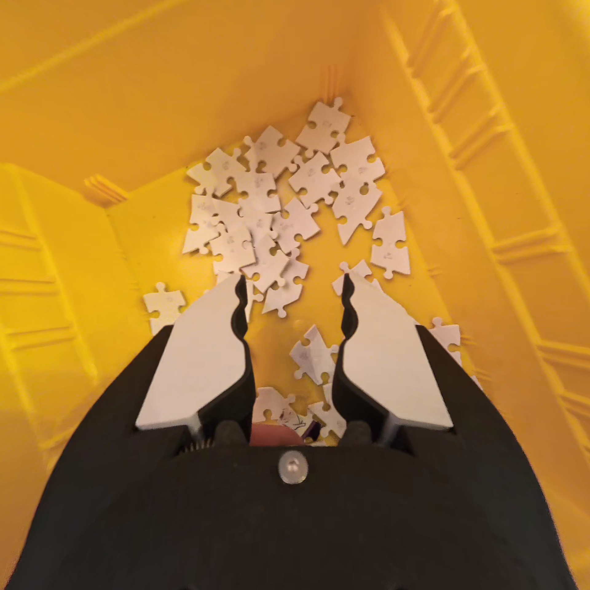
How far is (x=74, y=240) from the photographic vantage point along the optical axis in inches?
5.47

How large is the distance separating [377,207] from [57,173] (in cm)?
18.7

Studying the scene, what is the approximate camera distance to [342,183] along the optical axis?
0.163m

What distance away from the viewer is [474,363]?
6.05 inches

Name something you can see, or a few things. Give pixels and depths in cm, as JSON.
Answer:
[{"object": "yellow bin", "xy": [127, 121], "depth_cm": 12.6}]

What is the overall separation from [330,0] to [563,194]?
0.415ft

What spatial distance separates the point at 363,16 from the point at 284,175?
8.3cm

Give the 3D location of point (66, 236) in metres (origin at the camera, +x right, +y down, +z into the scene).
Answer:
(-0.125, -0.032, 0.136)

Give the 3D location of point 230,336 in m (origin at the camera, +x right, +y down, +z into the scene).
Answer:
(-0.022, 0.014, 0.085)

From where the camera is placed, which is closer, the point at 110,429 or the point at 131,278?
the point at 110,429

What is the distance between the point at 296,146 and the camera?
0.162 m

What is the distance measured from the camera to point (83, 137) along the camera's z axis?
125 millimetres

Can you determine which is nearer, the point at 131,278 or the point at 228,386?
the point at 228,386

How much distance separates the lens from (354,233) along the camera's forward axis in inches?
6.39

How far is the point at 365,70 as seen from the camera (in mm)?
139

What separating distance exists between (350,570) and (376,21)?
0.192m

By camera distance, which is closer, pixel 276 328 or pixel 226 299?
pixel 226 299

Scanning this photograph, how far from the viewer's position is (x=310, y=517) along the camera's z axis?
43mm
